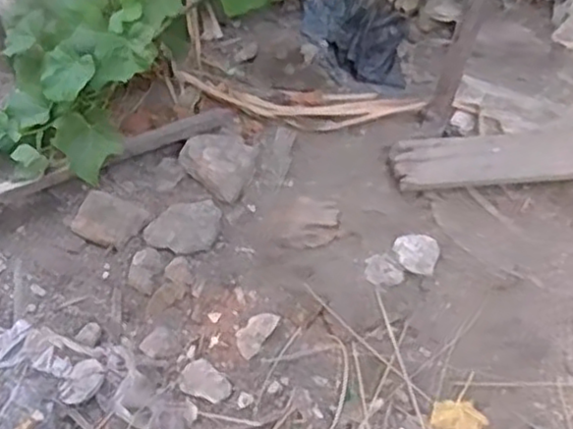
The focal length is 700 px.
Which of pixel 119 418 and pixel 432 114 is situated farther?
pixel 432 114

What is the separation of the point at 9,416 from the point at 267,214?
48.6cm

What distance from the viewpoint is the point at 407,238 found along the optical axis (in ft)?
3.601

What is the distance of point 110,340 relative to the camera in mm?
978

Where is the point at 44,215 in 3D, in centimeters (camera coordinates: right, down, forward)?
(-40.1, 0.2, 111.3)

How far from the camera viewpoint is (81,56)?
987 millimetres

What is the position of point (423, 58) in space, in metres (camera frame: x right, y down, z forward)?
(0.223, -0.272, 1.323)

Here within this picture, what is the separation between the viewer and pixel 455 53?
1096mm

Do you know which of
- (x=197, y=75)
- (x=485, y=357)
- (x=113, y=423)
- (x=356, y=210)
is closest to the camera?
(x=113, y=423)

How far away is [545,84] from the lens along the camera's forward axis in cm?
127.2

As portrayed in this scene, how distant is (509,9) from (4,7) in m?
0.916

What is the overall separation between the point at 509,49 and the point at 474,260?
40.7 cm

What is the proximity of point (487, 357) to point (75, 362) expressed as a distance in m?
0.551

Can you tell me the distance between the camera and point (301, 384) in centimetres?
97.5

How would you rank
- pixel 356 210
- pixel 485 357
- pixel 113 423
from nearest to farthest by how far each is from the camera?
pixel 113 423 → pixel 485 357 → pixel 356 210

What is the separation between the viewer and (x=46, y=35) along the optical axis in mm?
1041

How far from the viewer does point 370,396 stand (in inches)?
38.36

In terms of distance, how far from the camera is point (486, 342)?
103.1 cm

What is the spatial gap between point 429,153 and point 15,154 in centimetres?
65.2

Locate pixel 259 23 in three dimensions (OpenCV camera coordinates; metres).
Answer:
(-0.056, -0.355, 1.332)

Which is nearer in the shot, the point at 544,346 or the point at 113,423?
the point at 113,423

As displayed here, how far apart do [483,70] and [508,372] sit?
52.8 centimetres
